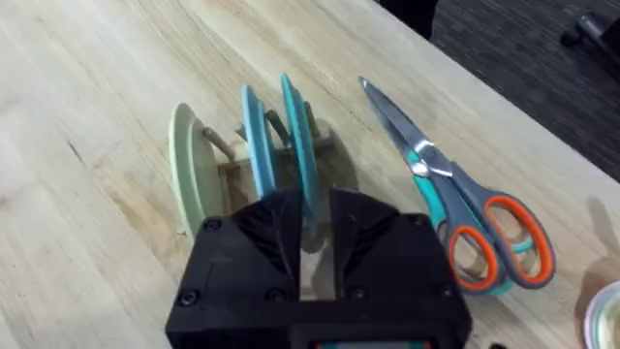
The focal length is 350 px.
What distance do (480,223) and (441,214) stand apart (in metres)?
0.03

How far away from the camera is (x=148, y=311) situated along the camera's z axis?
0.30 meters

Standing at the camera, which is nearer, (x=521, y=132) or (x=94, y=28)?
(x=521, y=132)

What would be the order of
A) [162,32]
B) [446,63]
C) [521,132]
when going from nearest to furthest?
[521,132] → [446,63] → [162,32]

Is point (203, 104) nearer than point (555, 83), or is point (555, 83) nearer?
point (203, 104)

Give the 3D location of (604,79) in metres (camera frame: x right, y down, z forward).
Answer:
(0.960, -0.297, 1.173)

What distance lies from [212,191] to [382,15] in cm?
23.7

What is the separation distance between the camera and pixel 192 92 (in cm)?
35.0

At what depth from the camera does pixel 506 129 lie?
11.80 inches

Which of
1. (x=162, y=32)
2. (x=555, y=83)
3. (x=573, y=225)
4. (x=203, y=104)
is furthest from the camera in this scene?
(x=555, y=83)

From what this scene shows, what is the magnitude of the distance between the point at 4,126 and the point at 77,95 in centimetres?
8.4

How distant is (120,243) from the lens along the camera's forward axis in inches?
12.55

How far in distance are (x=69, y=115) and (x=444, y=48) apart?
1.22 metres

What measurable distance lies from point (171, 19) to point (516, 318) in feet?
1.38

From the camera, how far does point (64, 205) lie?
33.6 centimetres

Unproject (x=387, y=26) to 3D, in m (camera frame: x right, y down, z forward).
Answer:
(0.071, -0.137, 0.340)

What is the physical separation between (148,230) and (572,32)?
4.741 ft

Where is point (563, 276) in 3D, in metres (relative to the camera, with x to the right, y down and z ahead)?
(0.187, 0.081, 0.266)

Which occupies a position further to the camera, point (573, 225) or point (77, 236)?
point (77, 236)

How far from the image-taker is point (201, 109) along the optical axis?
34.3 centimetres

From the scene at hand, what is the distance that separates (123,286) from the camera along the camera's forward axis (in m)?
0.31

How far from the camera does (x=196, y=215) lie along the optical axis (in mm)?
206

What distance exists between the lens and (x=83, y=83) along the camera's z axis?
370 millimetres
